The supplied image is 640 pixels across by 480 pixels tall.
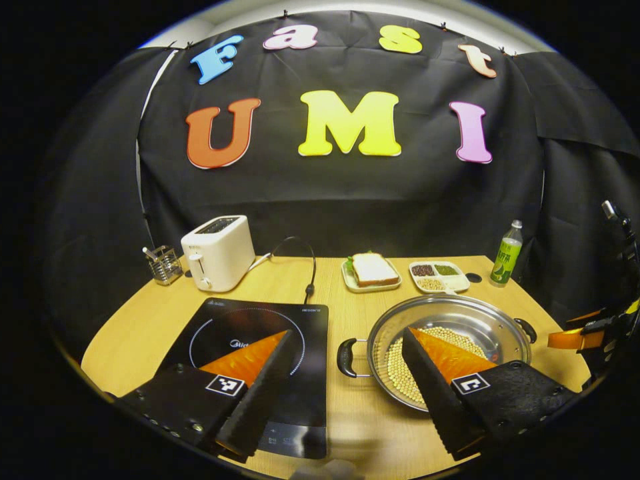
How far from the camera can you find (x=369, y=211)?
68.9 cm

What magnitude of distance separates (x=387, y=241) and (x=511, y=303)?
478 mm

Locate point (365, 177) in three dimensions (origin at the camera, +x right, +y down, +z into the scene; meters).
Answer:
(0.142, -0.232, 0.657)

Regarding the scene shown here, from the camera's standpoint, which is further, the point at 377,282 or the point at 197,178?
the point at 197,178

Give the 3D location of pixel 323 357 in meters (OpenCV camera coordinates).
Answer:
(-0.002, 0.191, 0.263)

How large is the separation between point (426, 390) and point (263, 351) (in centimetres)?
10.1

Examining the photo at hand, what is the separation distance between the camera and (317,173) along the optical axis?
66.2cm

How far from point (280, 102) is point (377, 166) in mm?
425

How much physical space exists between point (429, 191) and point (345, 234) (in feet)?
1.113

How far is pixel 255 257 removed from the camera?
0.700m

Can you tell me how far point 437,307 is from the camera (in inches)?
12.91

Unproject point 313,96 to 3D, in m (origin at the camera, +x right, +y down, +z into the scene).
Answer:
(-0.046, -0.546, 0.565)

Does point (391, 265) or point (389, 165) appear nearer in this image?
point (391, 265)

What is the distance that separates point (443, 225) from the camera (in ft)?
2.246

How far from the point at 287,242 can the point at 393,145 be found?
0.520 m

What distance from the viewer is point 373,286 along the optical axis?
484mm

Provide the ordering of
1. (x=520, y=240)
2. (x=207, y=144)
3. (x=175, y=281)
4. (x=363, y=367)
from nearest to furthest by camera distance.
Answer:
(x=363, y=367), (x=520, y=240), (x=175, y=281), (x=207, y=144)

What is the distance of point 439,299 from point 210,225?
0.602 m

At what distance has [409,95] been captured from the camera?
21.23 inches

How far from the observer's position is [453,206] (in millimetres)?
655

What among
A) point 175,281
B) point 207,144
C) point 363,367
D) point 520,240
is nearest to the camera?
point 363,367

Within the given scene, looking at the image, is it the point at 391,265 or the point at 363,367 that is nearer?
the point at 363,367

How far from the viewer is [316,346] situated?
0.937ft
